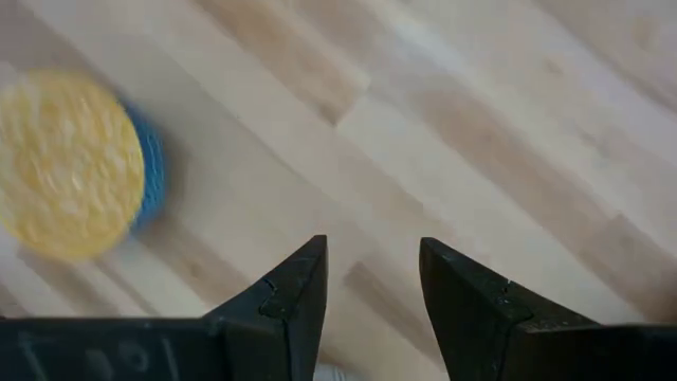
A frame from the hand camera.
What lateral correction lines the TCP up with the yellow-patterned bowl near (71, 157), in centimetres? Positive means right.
-19.5
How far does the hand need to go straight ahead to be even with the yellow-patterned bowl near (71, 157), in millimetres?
127
